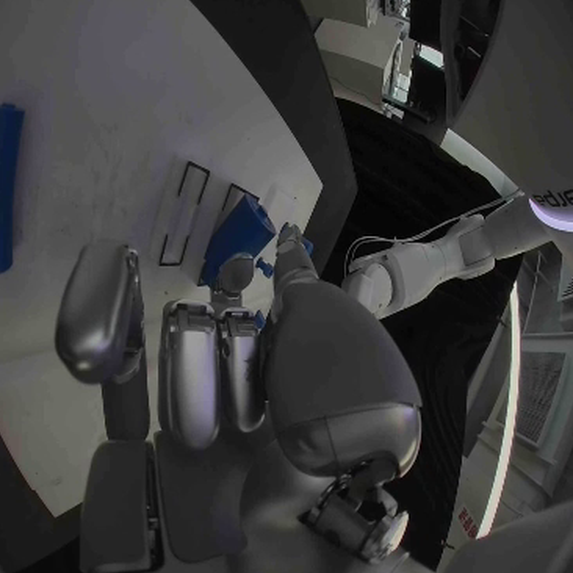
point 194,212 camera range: 13 cm
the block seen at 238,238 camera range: 14 cm
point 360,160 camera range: 124 cm
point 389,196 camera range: 118 cm
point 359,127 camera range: 123 cm
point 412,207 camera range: 112 cm
